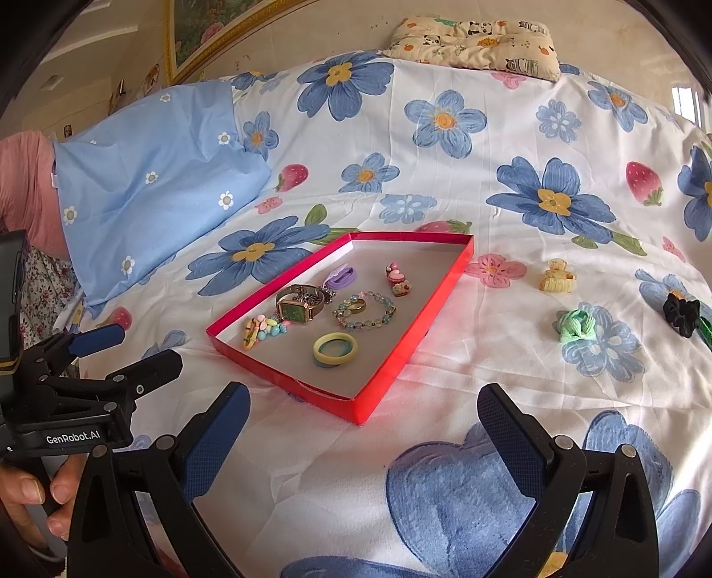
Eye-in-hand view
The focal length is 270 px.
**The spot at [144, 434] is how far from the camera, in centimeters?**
approx. 16.4 centimeters

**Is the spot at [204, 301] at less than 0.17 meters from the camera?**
no

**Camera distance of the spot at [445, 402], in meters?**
approx. 0.173 meters

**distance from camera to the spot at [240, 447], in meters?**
approx. 0.149 meters

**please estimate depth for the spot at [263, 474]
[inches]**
approx. 5.2 inches

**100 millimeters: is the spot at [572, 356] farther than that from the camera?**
yes

